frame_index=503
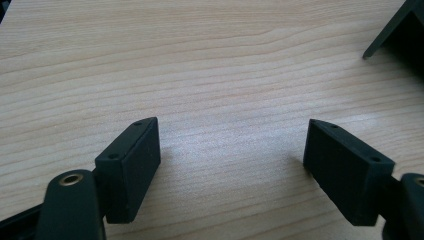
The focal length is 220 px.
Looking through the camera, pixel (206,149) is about 11cm away.
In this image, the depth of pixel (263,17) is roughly 16cm.
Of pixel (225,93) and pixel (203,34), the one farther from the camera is pixel (203,34).
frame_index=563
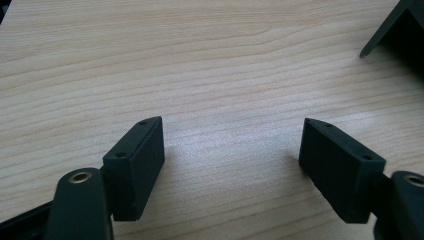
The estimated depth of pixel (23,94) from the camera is 13cm.
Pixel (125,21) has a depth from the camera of 16cm.
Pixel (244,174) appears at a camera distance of 11cm.
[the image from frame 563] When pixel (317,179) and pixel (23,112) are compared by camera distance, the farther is pixel (23,112).
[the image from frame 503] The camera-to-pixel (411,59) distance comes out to 15cm.
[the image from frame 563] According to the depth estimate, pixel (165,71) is 14cm from the camera.
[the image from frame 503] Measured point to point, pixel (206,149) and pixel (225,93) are 4cm apart.
